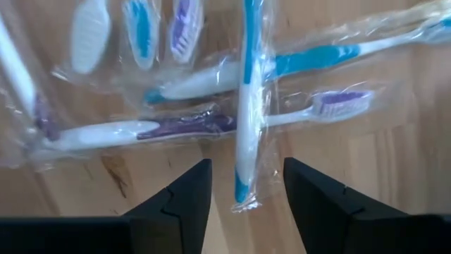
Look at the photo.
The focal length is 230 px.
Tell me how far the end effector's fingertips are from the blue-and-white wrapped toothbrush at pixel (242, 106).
1.1 in

